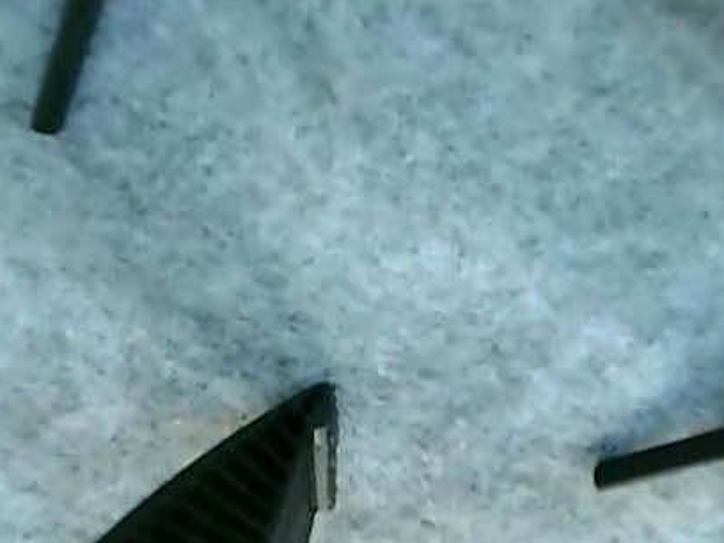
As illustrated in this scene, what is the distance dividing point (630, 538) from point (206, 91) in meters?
0.094

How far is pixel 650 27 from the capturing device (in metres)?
0.088

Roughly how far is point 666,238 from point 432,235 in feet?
0.096

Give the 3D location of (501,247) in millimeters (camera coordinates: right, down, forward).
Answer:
(18, -3, 102)

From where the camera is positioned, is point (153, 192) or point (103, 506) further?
point (103, 506)

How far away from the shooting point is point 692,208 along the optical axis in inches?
3.87

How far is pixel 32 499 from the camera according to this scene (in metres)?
0.130

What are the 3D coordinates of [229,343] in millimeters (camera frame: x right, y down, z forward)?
(-19, 10, 113)

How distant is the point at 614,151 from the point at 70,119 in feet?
0.214

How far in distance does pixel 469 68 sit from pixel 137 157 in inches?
1.63

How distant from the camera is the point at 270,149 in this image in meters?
0.098

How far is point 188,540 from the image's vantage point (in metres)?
0.092

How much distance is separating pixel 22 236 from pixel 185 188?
0.93 inches

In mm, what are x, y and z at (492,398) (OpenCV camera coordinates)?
(19, 18, 114)

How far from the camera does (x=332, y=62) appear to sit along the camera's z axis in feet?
0.303

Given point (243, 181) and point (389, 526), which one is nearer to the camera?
point (243, 181)

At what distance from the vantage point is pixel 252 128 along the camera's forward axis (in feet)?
0.317

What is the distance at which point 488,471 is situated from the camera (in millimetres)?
121

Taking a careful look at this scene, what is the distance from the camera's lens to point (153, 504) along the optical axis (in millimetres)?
96

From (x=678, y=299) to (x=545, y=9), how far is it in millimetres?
42
